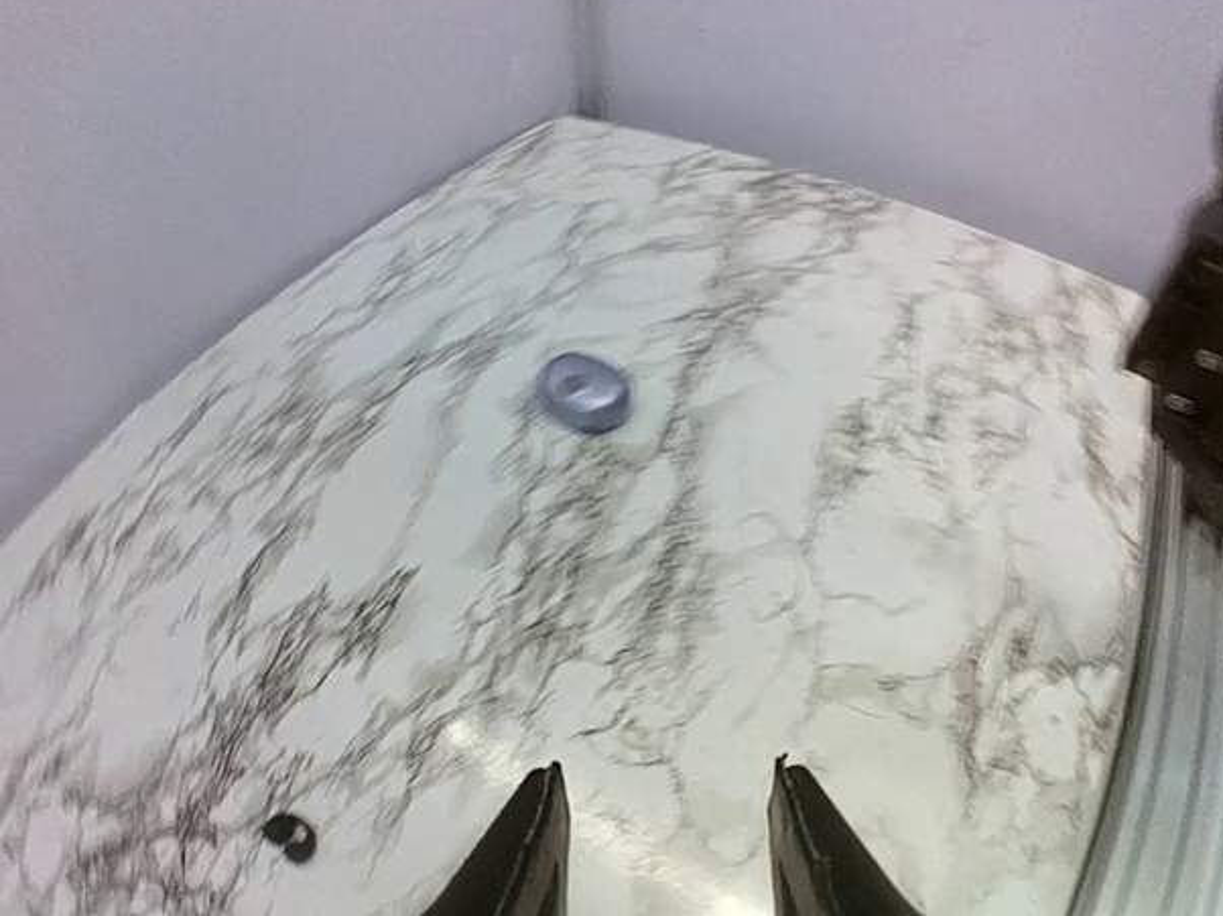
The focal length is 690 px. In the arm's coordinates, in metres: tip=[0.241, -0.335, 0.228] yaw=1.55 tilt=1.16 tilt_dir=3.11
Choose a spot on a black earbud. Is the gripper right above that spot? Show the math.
Black earbud: pixel (291, 833)
Where the gripper would land: (663, 897)
Error right in the image ≈ -0.178 m
Error up in the image ≈ 0.012 m
Image right, in the arm's axes = (cos(yaw), sin(yaw)) = (cos(1.55), sin(1.55)) = (0.021, 1.000)
Image up, in the arm's axes = (-sin(yaw), cos(yaw)) = (-1.000, 0.021)
Move = error right · image right + error up · image up = -0.178 · (0.021, 1.000) + 0.012 · (-1.000, 0.021) = (-0.016, -0.178) m
Target = tip + move = (0.241, -0.335) + (-0.016, -0.178) = (0.225, -0.513) m
Length of the move = √((-0.016)² + (-0.178)²) = 0.179 m
Lined up (within 0.02 m)? 0.179 ≥ 0.02, so no
